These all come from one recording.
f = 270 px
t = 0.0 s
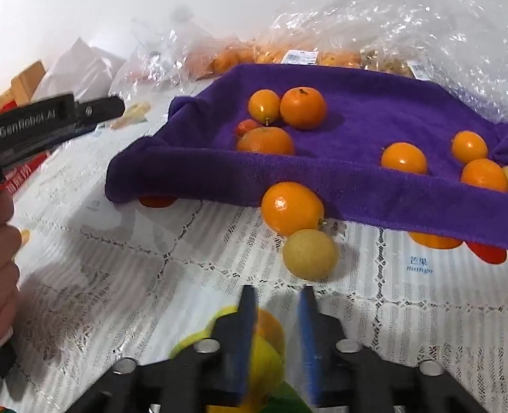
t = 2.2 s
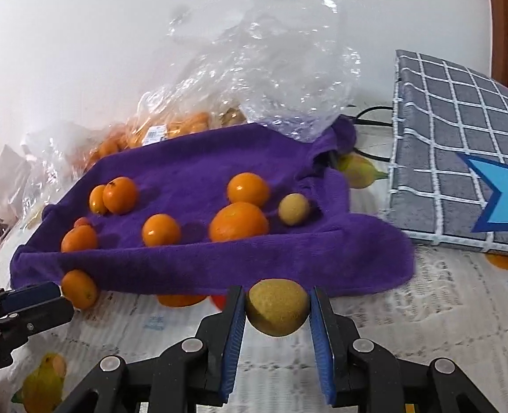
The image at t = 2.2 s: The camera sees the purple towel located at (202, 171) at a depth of 12 in.
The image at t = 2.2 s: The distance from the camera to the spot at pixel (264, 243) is 6 in.
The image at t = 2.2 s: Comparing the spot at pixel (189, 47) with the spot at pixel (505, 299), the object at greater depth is the spot at pixel (189, 47).
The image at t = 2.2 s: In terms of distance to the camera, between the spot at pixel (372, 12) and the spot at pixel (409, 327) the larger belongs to the spot at pixel (372, 12).
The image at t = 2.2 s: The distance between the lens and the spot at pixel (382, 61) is 16 in.
